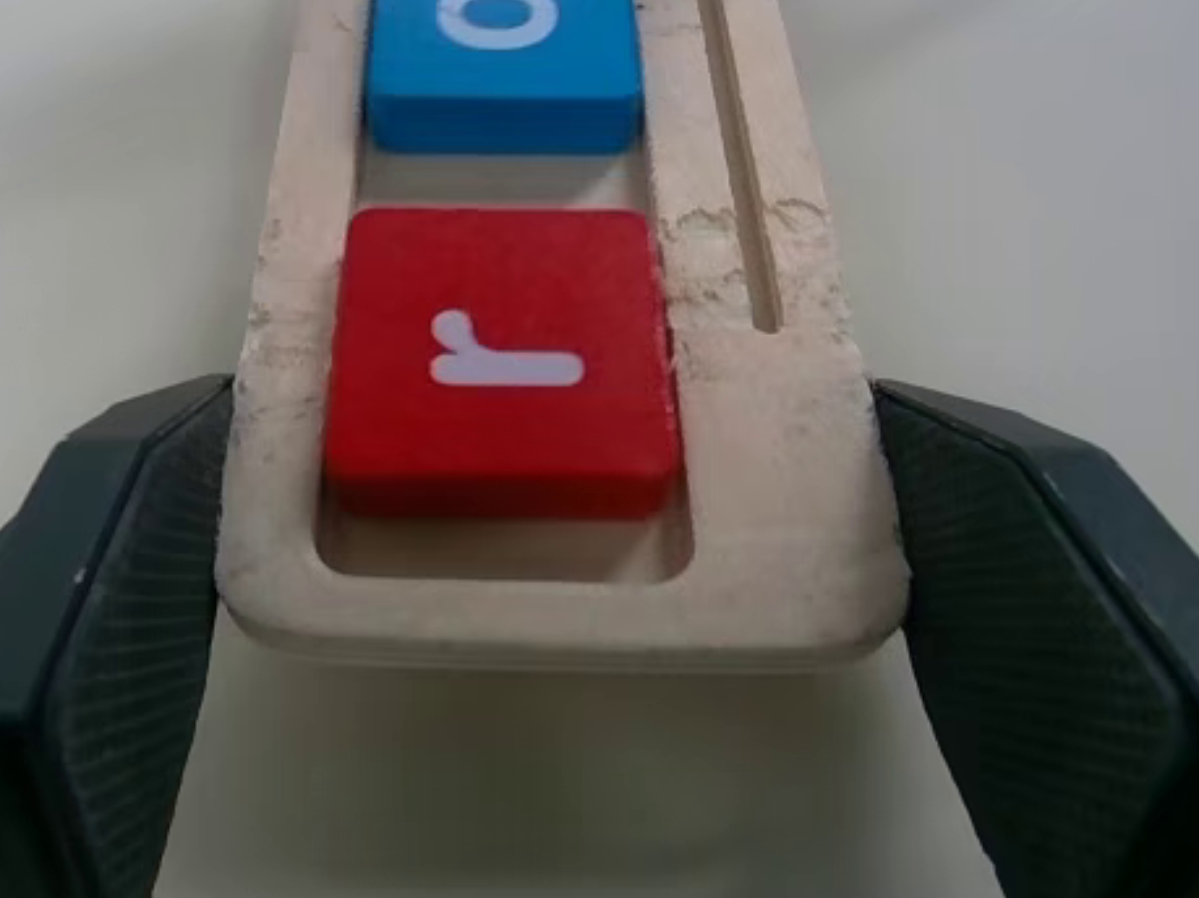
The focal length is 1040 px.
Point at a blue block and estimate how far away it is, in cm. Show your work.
Position in the image: (505, 50)
Edges: (372, 44), (636, 44)
Apparent span = 636 - 372 = 264 px
True span ≈ 3.1 cm
Depth = focal length × true span / apparent span = 1040 × 3.1 / 264 = 12.2 cm
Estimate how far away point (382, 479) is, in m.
0.087
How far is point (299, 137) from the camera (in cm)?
12.0
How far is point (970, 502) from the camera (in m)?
0.077
